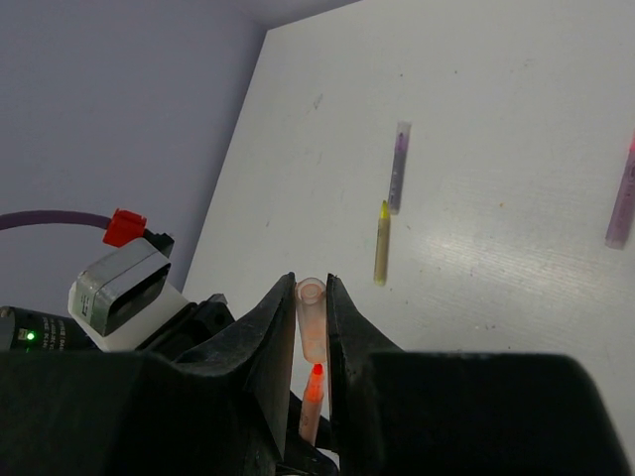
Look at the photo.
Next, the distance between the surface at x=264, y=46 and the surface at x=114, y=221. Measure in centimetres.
70.8 centimeters.
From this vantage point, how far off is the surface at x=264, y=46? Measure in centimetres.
81.5 centimeters.
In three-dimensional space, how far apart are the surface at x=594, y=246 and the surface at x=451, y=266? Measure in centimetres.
12.9 centimeters.
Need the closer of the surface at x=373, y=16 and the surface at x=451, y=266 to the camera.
The surface at x=451, y=266.
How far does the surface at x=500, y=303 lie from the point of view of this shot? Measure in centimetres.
36.8 centimeters.
